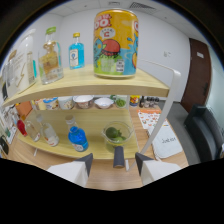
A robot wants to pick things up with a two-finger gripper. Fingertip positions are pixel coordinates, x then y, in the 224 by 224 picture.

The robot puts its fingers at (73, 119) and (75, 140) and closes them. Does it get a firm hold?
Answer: Yes

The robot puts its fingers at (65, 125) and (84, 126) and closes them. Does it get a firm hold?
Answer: Yes

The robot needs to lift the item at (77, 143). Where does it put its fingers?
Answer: [[65, 130], [82, 126]]

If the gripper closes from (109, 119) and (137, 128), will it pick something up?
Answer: No

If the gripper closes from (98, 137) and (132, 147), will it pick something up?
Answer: Yes

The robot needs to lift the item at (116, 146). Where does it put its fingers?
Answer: [[98, 144], [135, 140]]

